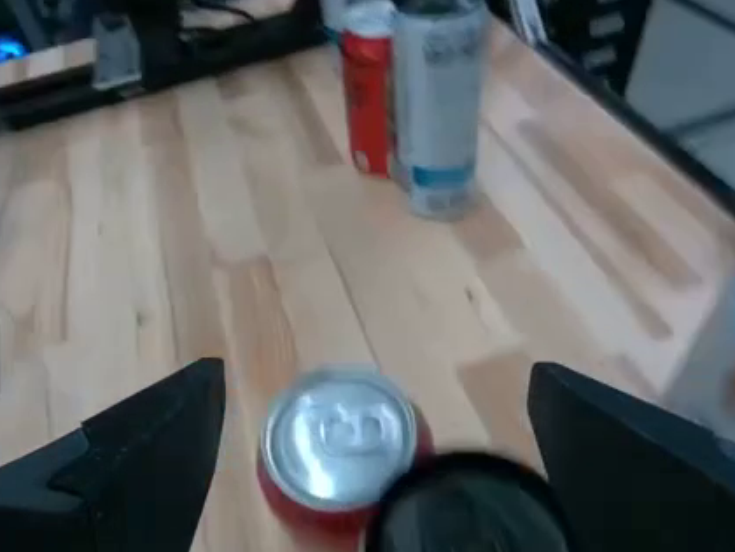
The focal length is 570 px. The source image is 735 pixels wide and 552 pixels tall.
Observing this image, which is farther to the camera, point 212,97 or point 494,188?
point 212,97

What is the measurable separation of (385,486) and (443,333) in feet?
0.639

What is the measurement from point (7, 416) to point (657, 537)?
0.392 meters

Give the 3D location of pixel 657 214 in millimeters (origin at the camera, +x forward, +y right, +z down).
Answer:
(423, 208, -44)

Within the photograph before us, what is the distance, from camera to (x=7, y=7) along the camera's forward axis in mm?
1864

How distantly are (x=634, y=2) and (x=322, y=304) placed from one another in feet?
2.005

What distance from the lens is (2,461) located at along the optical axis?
12.95 inches

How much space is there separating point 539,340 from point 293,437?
0.210 m

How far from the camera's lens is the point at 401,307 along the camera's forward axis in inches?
15.19

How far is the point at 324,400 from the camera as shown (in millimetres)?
206

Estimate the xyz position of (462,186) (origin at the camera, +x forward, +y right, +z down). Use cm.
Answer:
(41.8, 6.8, -6.5)

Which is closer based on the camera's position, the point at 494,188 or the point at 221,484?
the point at 221,484

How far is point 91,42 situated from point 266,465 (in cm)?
70.2

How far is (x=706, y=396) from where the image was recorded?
216 mm

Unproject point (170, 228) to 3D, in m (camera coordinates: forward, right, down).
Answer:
(0.458, -0.163, -0.039)

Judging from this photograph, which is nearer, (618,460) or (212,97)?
(618,460)

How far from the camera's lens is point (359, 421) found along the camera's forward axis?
0.199 m

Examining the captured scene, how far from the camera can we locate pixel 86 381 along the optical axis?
36.4 centimetres

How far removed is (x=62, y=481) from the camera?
59 mm

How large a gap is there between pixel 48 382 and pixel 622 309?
38.0 centimetres

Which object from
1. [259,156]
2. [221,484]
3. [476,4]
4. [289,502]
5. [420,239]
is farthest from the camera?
[259,156]

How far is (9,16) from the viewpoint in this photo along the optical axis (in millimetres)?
1854

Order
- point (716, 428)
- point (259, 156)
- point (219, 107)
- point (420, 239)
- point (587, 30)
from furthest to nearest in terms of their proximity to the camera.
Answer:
point (587, 30) > point (219, 107) > point (259, 156) > point (420, 239) > point (716, 428)
